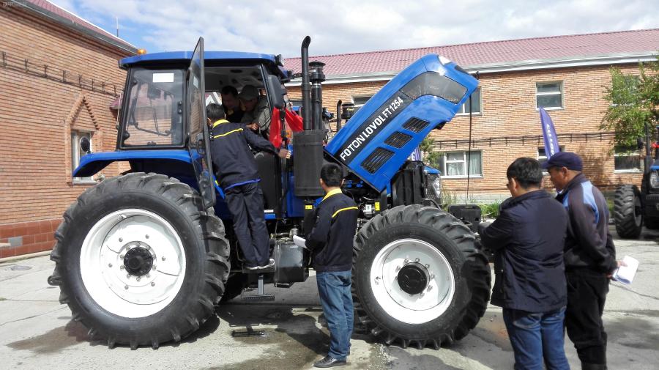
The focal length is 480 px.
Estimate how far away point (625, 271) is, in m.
3.21
